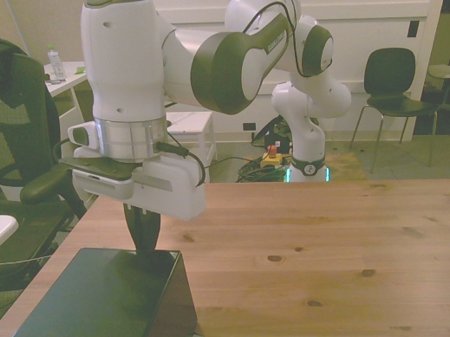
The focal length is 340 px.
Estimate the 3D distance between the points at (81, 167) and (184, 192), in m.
0.172
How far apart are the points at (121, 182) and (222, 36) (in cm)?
22.5
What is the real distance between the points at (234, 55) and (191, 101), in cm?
8.9
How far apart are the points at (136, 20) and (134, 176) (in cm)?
18.2
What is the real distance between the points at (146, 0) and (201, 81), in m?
0.096
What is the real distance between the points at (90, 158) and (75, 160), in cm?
2.3
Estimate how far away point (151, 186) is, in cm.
43.7
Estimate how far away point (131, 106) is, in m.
0.386
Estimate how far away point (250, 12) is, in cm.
54.6
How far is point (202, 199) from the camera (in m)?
0.444
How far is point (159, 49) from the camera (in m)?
0.389
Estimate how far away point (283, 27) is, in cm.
53.5
